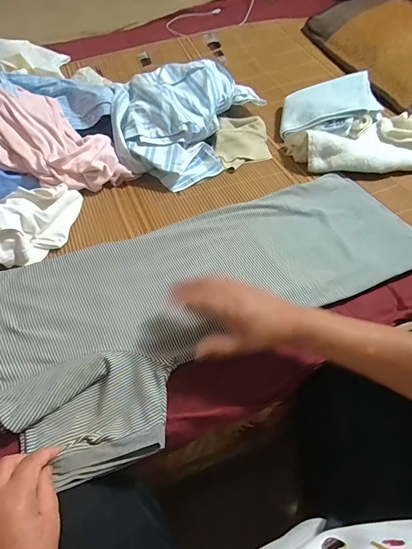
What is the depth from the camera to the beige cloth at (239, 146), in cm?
79.9
